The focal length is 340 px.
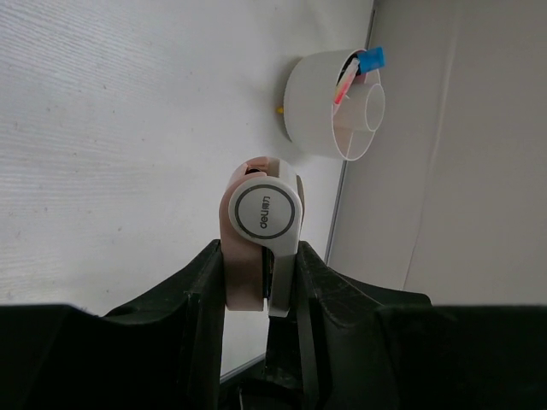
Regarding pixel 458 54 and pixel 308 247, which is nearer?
pixel 308 247

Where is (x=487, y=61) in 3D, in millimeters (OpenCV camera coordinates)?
(387, -272, 605)

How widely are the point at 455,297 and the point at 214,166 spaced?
530 millimetres

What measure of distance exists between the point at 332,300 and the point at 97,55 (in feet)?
0.982

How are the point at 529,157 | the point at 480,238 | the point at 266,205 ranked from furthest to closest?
1. the point at 480,238
2. the point at 529,157
3. the point at 266,205

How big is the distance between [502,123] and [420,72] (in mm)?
185

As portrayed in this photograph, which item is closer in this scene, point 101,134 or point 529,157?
point 101,134

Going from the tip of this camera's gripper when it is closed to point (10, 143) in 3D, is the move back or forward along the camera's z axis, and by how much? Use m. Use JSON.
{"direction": "forward", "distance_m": 0.097}

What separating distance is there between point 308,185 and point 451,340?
1.836ft

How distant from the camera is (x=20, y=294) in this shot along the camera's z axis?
10.73 inches

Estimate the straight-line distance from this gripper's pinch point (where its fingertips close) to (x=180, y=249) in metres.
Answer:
0.269

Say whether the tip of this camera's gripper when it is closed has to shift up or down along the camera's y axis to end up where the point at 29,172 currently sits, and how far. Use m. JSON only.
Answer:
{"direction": "up", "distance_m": 0.046}

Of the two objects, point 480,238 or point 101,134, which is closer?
point 101,134

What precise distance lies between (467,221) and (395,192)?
14.5 centimetres

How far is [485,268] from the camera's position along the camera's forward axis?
0.610m

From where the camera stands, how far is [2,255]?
25.7 centimetres

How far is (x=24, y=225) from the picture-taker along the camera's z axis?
0.264m

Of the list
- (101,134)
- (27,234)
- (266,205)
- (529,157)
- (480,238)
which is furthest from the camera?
(480,238)

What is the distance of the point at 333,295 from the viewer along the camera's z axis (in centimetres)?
8.5

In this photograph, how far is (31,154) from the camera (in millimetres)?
258

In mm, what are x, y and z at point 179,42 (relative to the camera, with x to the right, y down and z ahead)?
(-97, -169, 335)

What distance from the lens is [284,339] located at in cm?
20.3

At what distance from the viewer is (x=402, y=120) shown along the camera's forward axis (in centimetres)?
69.0

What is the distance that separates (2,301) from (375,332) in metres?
0.325

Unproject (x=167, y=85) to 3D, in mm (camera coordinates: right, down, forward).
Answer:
(-110, -125, 335)

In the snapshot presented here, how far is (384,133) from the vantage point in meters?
0.710

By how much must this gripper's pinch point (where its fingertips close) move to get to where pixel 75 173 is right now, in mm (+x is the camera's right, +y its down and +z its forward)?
(-167, -47, 137)
